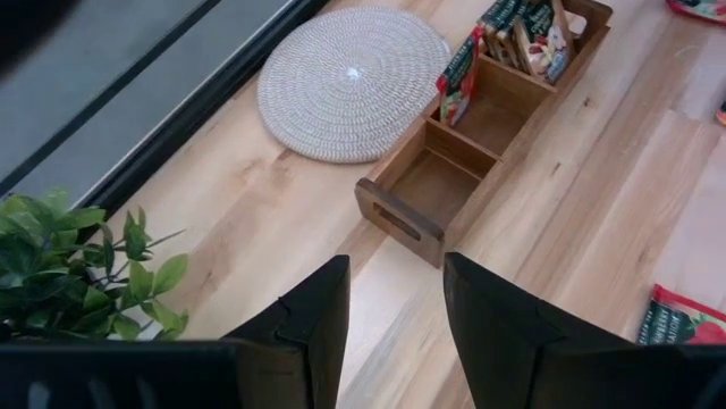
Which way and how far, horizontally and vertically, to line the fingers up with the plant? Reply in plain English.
Jog 18 cm to the left and 7 cm down.

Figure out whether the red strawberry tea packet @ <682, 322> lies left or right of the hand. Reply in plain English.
From what I can see, right.

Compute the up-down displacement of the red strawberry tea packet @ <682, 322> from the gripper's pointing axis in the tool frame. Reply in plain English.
Roughly 10 cm down.

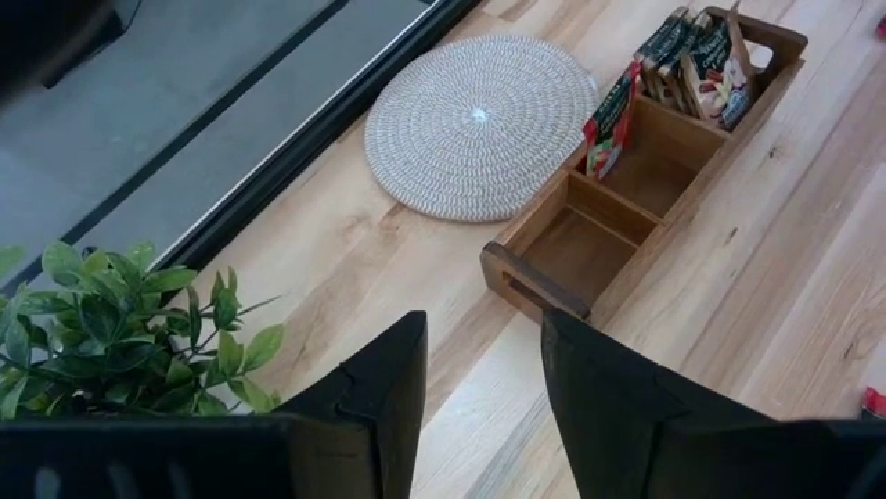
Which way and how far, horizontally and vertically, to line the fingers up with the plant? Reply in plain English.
Jog 17 cm to the left and 6 cm down.

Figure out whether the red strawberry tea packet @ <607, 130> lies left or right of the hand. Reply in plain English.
From what I can see, right.

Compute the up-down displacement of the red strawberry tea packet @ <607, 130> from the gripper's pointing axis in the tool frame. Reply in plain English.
Roughly 3 cm up.

